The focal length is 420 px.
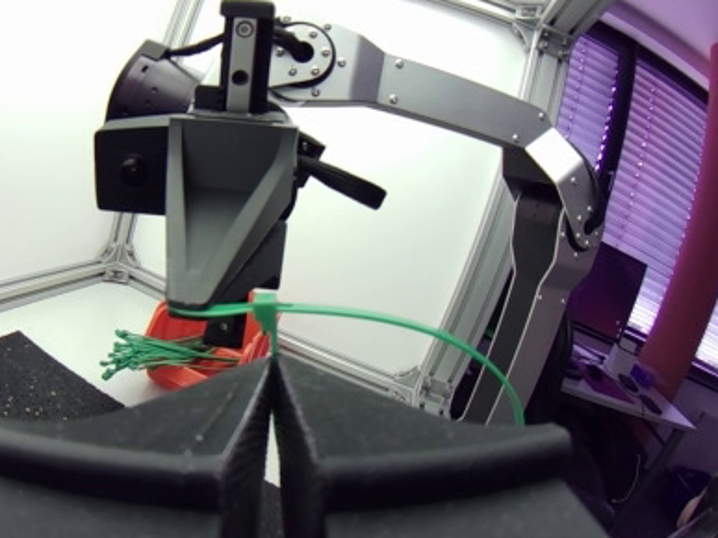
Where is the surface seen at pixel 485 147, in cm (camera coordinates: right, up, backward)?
(24.1, 21.9, -73.7)

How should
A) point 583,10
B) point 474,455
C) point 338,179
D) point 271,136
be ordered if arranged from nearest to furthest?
point 474,455
point 271,136
point 338,179
point 583,10

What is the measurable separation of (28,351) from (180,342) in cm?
24.4

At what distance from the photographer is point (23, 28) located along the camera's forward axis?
38.9cm

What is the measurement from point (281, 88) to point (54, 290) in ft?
2.211

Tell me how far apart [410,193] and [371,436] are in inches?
29.06

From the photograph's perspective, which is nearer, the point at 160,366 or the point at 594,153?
the point at 160,366

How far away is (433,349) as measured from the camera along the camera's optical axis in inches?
30.55

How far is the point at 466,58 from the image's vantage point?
0.708 m

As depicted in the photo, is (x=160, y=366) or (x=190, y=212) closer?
(x=190, y=212)

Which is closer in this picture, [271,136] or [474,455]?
[474,455]

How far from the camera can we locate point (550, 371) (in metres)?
0.825

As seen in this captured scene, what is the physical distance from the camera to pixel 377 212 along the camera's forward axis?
77.8 centimetres

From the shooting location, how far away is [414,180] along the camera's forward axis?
762mm

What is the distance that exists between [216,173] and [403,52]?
697mm

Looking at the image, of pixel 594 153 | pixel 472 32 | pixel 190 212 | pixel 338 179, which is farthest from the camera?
pixel 594 153

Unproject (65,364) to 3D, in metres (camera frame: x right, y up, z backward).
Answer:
(-0.409, -0.144, -0.483)

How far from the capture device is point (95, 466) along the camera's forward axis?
0.034m

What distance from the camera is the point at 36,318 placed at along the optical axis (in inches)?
21.44

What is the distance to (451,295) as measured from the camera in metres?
0.785

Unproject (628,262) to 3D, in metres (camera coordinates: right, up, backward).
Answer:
(1.227, 0.015, -1.619)

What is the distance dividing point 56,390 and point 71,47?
54.7 centimetres

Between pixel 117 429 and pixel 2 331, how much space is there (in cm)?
66.3
